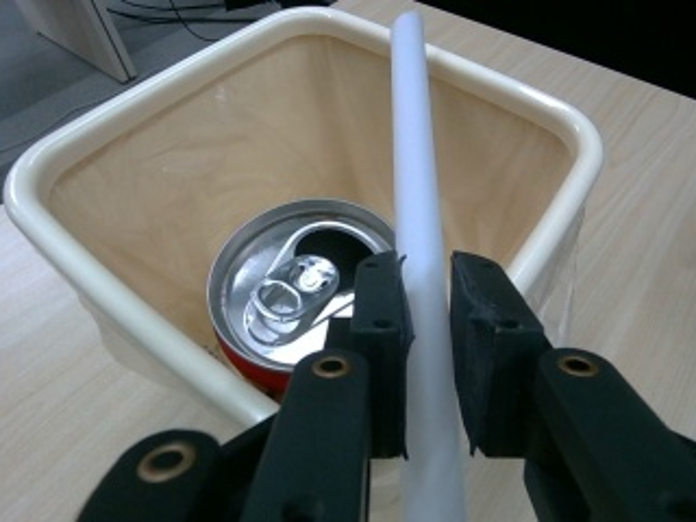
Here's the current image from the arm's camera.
(1) How far back from the lens is the point at (x=222, y=392), in centimetres? A rough figure will do. Tell me briefly.
Solution: Roughly 11 cm from the viewpoint.
(2) The point at (x=594, y=231) — depth, in centimetres? A rough figure will do. Tell me briefly.
Solution: Approximately 32 cm.
(3) What's the distance from my viewpoint to the point at (x=144, y=142), in centimetres? A rough figure will do. Tell me briefly.
Solution: 19 cm, roughly.
(4) Given 80 cm, is the point at (x=597, y=220) nearer the camera than that? True or false?
Solution: true
